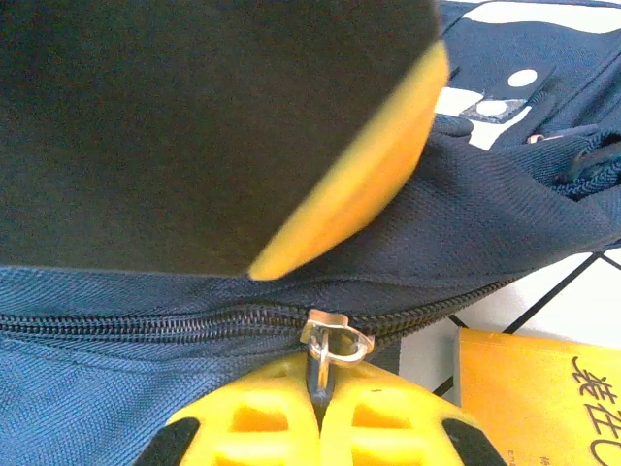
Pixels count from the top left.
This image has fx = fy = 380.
[request] Need the farther of the bag at [146, 408] and the point at [243, 139] from the camera. Reply in plain English.
[reply] I'd go with the bag at [146, 408].
[request] What's the depth of the point at [173, 55] in this frame? Reply in plain English.
[reply] The depth is 33 mm.
[request] The point at [214, 409] — depth? Reply in plain English.
[reply] I'd estimate 67 mm.
[request] Let me know the depth of the point at [88, 355]. Reply in plain English.
[reply] About 82 mm.
[request] Is the point at [434, 183] at less than 98 mm from the camera? Reply YES or NO.
[reply] YES
[request] Can you tell how far the point at [147, 320] is from the camera? Reply in plain English.
[reply] I'd say 77 mm.
[request] how far is it the point at [173, 55] to the bag at [146, 408]
Reply in plain English.
[reply] Close to 75 mm.
